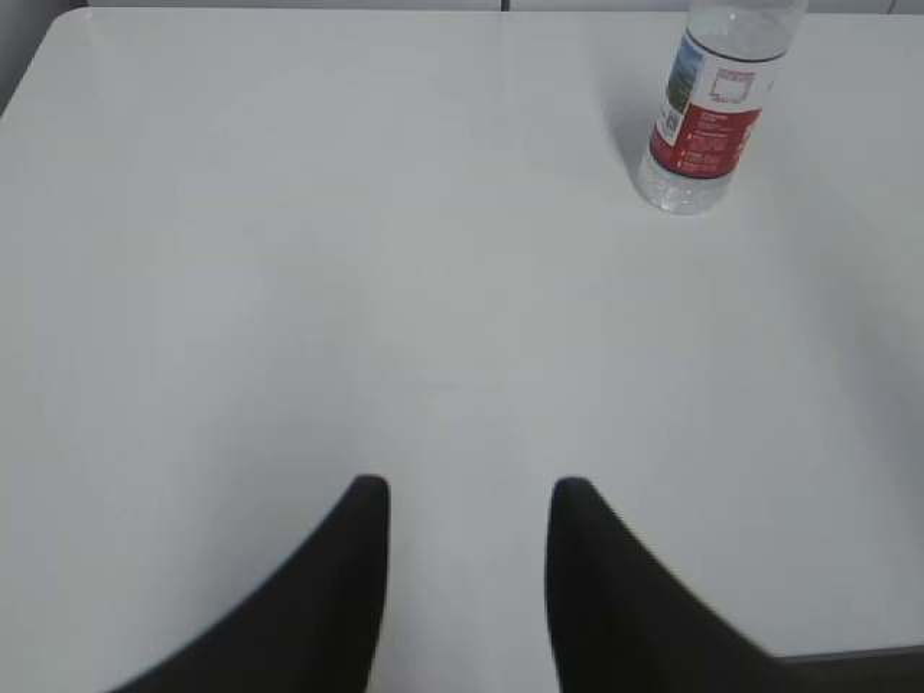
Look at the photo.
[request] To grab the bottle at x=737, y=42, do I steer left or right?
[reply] Right, judging by the image.
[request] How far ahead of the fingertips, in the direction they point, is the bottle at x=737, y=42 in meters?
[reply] 0.33 m from the fingertips.
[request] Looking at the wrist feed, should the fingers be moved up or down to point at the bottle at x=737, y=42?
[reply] It has to go up to point at the bottle at x=737, y=42.
